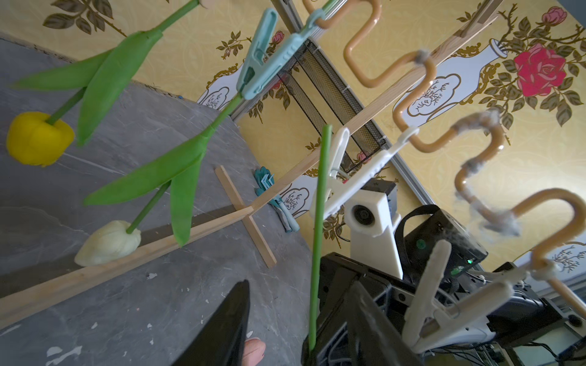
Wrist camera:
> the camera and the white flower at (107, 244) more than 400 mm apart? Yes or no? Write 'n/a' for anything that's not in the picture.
no
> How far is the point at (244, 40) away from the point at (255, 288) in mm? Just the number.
640
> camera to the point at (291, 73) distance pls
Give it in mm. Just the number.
785
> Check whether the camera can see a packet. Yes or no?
no
